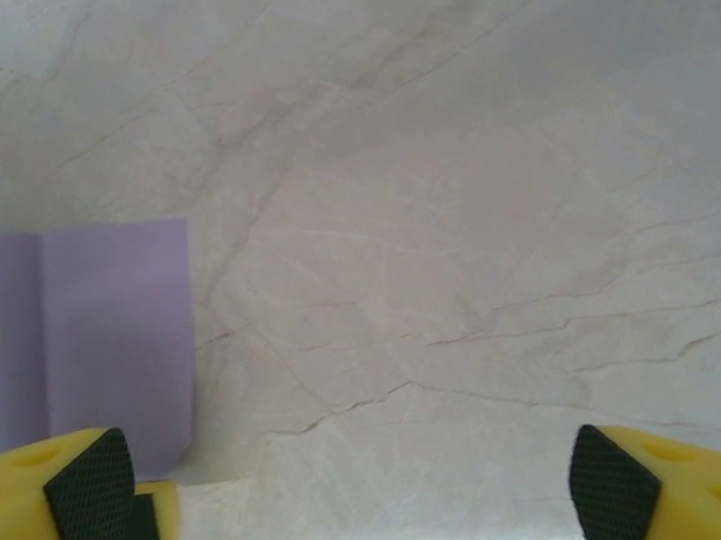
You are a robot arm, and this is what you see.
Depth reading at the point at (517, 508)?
0.199 m
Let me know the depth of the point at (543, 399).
0.194 m
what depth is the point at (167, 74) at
0.246 m
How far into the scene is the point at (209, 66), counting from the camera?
0.238 m
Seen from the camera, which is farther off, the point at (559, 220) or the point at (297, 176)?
the point at (297, 176)
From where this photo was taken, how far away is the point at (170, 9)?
0.244 m
